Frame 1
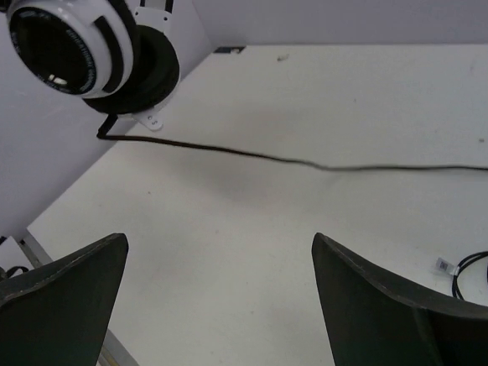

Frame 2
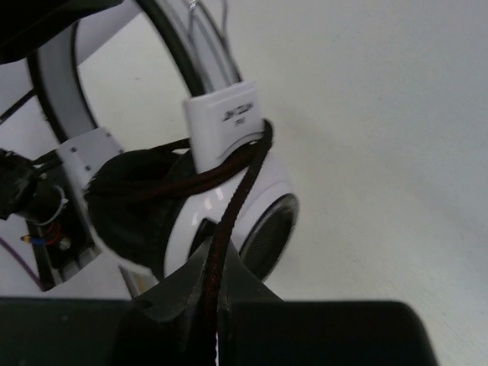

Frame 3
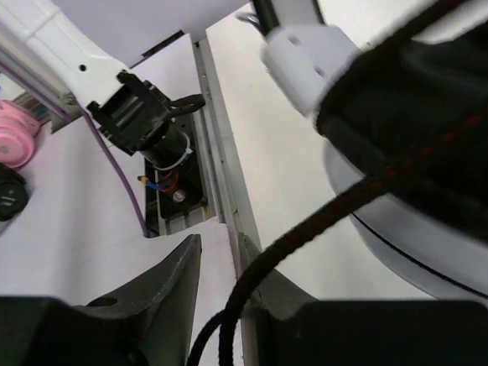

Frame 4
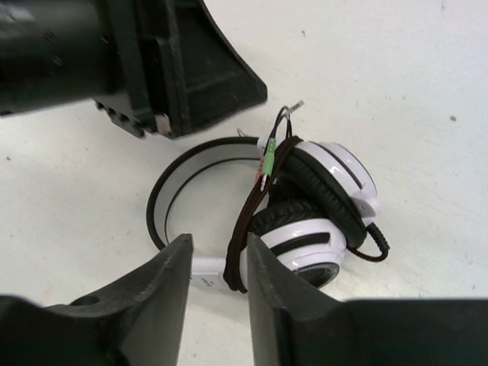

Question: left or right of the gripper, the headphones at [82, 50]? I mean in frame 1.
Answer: left

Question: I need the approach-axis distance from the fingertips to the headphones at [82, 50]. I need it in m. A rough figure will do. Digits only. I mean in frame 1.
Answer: 0.16

